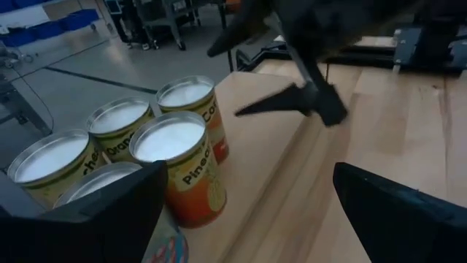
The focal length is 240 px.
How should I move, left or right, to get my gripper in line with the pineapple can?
The answer is left.
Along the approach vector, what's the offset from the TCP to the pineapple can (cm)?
7.1 cm.
